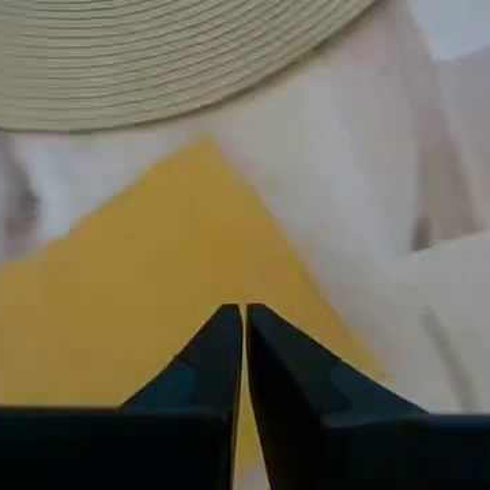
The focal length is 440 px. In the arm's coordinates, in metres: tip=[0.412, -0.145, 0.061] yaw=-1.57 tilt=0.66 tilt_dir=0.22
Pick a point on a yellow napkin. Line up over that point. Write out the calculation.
Yellow napkin: pixel (59, 334)
Going straight down, the gripper lands at: (260, 348)
Offset right in the image ≈ -0.082 m
Offset up in the image ≈ 0.006 m
Image right, in the arm's axes = (cos(yaw), sin(yaw)) = (cos(-1.57), sin(-1.57)) = (0.001, -1.000)
Image up, in the arm's axes = (-sin(yaw), cos(yaw)) = (1.000, 0.001)
Move = offset right × image right + offset up × image up = -0.082 × (0.001, -1.000) + 0.006 × (1.000, 0.001) = (0.006, 0.082) m
New position = tip + move = (0.412, -0.145) + (0.006, 0.082) = (0.418, -0.063) m
Length of the move = √(0.006² + 0.082²) = 0.082 m
Lined up before the move (within 0.02 m)? 0.082 ≥ 0.02, so no
